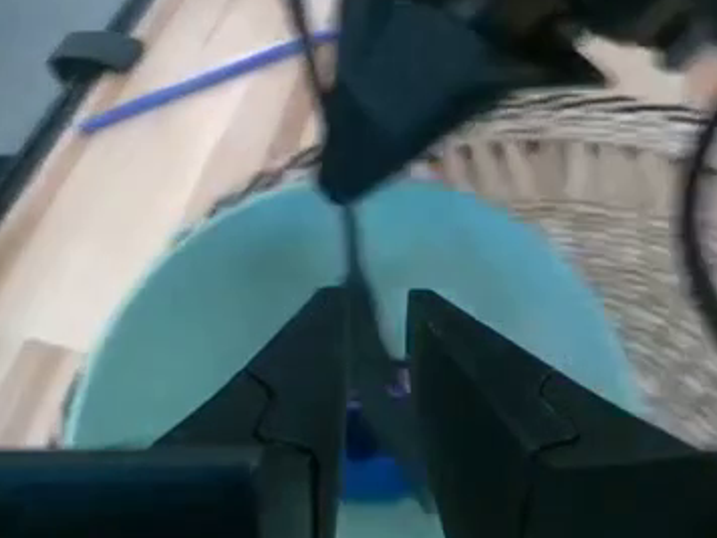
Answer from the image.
(1) Please estimate the fingertips' distance from the thin purple stick at 206,77. Round it.
Solution: 30 centimeters from the fingertips.
